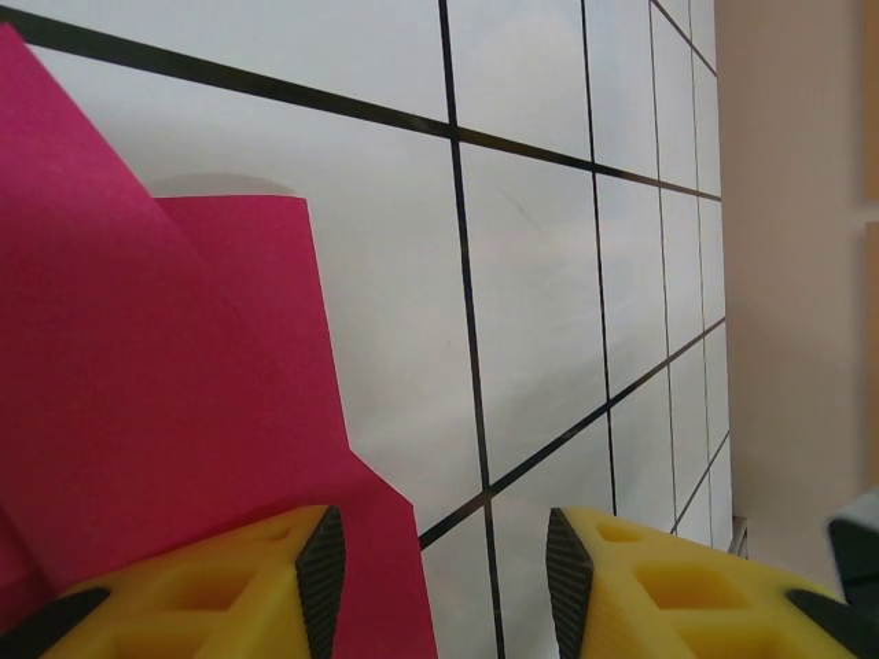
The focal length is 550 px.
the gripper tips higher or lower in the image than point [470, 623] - Higher
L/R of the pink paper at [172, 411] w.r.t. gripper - Left
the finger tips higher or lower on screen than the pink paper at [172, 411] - Lower
